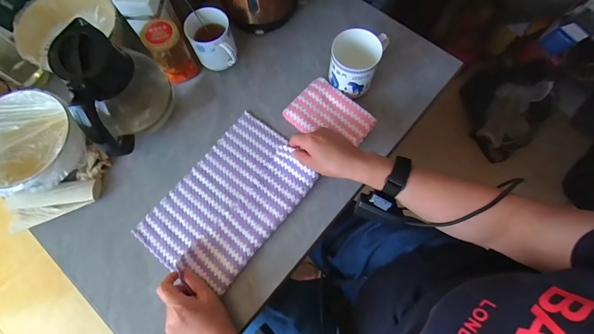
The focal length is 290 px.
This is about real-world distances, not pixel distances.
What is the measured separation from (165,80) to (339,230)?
0.429 metres

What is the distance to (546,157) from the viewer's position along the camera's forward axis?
1051 millimetres

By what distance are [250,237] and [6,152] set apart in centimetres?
41.4

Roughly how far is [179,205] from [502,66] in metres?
1.204

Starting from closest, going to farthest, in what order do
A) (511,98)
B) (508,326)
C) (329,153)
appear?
(508,326) → (329,153) → (511,98)

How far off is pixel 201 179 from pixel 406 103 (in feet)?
1.342

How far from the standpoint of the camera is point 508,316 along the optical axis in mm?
223

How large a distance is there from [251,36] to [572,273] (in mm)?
599

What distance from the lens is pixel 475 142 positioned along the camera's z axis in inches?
43.74

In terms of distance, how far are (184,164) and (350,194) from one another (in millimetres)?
306

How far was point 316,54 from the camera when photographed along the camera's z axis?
0.595 m

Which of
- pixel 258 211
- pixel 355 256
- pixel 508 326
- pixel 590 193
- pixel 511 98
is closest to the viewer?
pixel 508 326

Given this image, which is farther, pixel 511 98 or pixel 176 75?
pixel 511 98

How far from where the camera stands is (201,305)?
41.2cm

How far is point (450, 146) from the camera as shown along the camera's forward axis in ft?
3.794

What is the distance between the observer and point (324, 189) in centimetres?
51.5

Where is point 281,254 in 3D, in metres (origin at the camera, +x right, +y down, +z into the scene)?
(-0.026, 0.146, 0.484)

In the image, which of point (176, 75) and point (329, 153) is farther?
point (176, 75)

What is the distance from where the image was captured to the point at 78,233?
0.495 meters

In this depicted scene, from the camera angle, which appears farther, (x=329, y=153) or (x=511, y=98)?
(x=511, y=98)

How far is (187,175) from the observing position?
0.525 m

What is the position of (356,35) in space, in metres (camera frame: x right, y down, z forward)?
(0.099, -0.220, 0.484)

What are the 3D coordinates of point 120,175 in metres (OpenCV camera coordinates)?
(-0.322, 0.015, 0.530)
